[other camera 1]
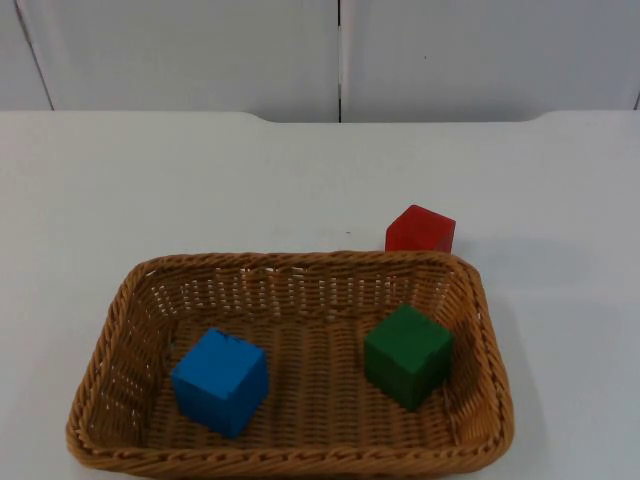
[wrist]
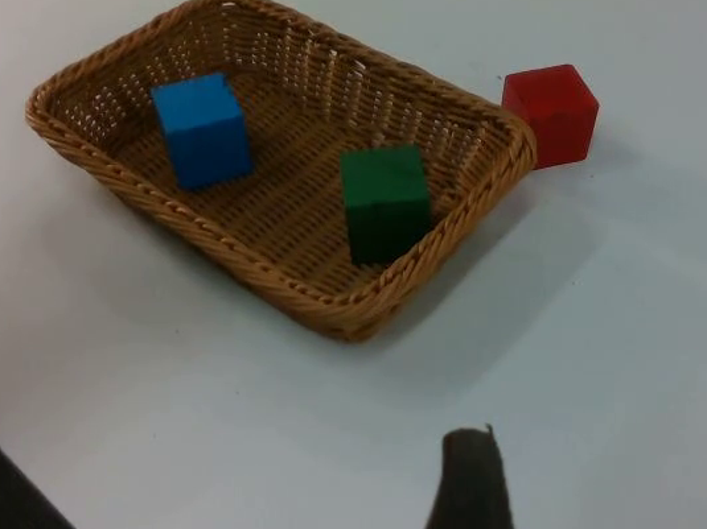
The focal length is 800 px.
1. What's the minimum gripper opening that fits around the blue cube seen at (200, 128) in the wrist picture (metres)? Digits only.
0.050
